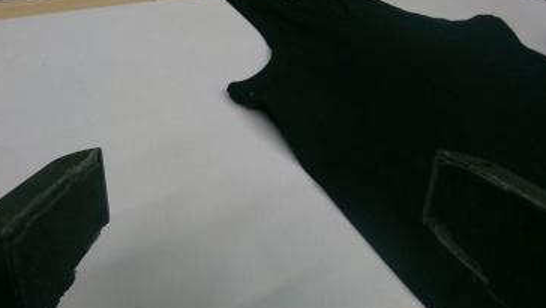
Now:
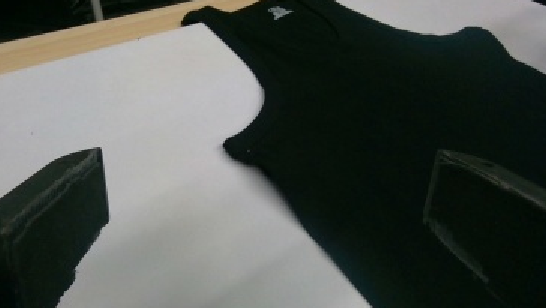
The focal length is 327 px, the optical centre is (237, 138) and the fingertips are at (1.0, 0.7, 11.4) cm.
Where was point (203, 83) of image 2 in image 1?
[212, 39]
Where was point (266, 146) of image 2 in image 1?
[270, 93]
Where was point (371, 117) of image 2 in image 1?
[375, 81]
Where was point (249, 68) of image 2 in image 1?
[258, 31]
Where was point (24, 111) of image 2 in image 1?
[38, 48]
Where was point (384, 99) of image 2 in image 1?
[390, 67]
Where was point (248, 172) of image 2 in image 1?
[250, 114]
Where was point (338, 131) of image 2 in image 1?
[342, 88]
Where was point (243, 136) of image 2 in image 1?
[247, 83]
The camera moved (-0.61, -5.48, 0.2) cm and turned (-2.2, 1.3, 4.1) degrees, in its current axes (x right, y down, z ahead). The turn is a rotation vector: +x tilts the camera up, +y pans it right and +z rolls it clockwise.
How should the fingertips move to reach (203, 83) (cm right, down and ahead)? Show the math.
In image 1: (212, 39)
Lens distortion: small
With the camera's turn undone = (212, 39) rotated by (2.2, -1.3, -4.1) degrees = (197, 27)
Parallax in y = 27 - 83 = -56 px
Pixels from centre = 27 - 138 = -111 px
Depth = (focal length * move down - pixels from centre * move ahead) / parallax = (327 * (-5.48) - (-111) * 0.2) / (-56) = (-1791.96 - (-22.2)) / (-56) = -1769.76 / (-56) = 31.6 cm
Right of the camera = (x - centre x) * depth / focal length = (203 - 237) * 31.6 / 327 = -3.3 cm
Down from the camera = (y - centre y) * depth / focal length = (83 - 138) * 31.6 / 327 = -5.3 cm
From the fingertips = (right, down, depth) - fingertips = (-3.3, -5.3, 31.6) - (1.0, 0.7, 11.4) = (-4.3, -6.0, 20.2) cm
Between the fingers? no
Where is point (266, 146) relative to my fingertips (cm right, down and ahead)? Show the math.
In image 1: (270, 93)
Lens distortion: small
With the camera's turn undone = (270, 93) rotated by (2.2, -1.3, -4.1) degrees = (259, 78)
Parallax in y = 78 - 146 = -68 px
Pixels from centre = 78 - 138 = -60 px
Depth = (focal length * move down - pixels from centre * move ahead) / parallax = (327 * (-5.48) - (-60) * 0.2) / (-68) = (-1791.96 - (-12)) / (-68) = -1779.96 / (-68) = 26.2 cm
Right of the camera = (x - centre x) * depth / focal length = (266 - 237) * 26.2 / 327 = 2.3 cm
Down from the camera = (y - centre y) * depth / focal length = (146 - 138) * 26.2 / 327 = 0.6 cm
From the fingertips = (right, down, depth) - fingertips = (2.3, 0.6, 26.2) - (1.0, 0.7, 11.4) = (1.3, -0.1, 14.8) cm
Between the fingers? no
